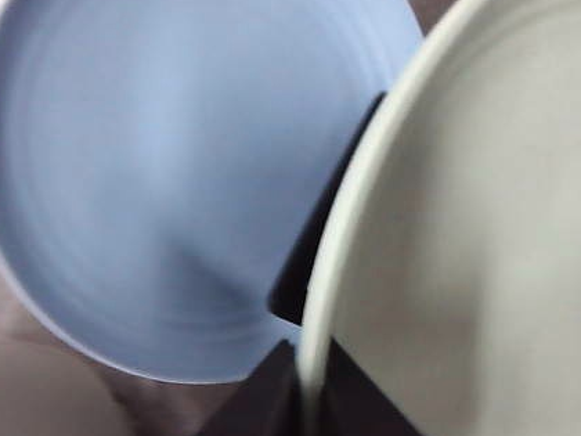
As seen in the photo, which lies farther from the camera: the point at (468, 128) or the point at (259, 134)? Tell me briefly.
The point at (259, 134) is farther.

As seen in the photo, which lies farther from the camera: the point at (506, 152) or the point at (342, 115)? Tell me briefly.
The point at (342, 115) is farther.

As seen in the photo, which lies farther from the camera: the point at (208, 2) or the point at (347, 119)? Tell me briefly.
The point at (347, 119) is farther.

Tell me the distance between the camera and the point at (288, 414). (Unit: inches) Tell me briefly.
It's roughly 4 inches from the lens.

